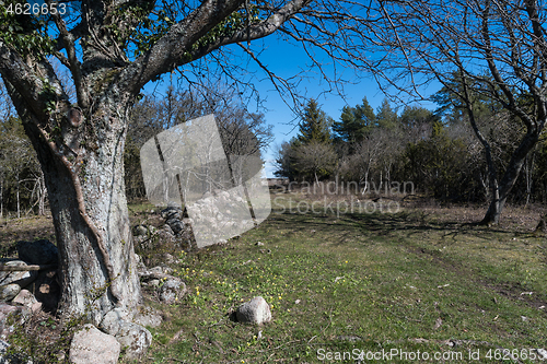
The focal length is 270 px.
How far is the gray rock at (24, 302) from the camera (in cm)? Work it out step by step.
Edge pixels: (15, 296), (41, 307)
Actual size ≈ 31.9 cm
Apparent size = √((41 - 15)² + (307 - 296)²) = 28 px
Distance = focal length · actual size / apparent size = 270 · 31.9 / 28 = 307.6 cm
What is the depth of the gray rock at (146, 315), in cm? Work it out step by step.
Edge pixels: (134, 317), (162, 317)
Actual size ≈ 34.9 cm
Apparent size = 162 - 134 = 28 px
Distance = focal length · actual size / apparent size = 270 · 34.9 / 28 = 336.5 cm
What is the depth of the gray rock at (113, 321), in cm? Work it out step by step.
Edge pixels: (103, 331), (127, 310)
Actual size ≈ 34.8 cm
Apparent size = √((127 - 103)² + (331 - 310)²) = 32 px
Distance = focal length · actual size / apparent size = 270 · 34.8 / 32 = 293.6 cm
